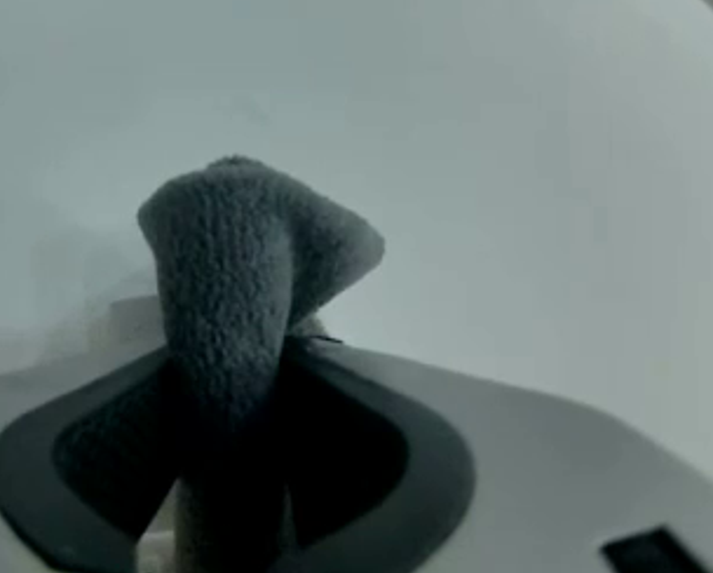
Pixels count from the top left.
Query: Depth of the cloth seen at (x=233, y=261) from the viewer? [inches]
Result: 3.2 in
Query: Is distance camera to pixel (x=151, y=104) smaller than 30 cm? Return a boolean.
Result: true
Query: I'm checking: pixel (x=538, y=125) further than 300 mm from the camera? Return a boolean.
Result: false
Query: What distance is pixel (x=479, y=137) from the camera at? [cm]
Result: 20.9 cm
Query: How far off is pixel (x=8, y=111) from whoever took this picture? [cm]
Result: 11.1 cm
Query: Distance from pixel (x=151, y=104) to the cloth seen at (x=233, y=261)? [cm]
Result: 13.0 cm
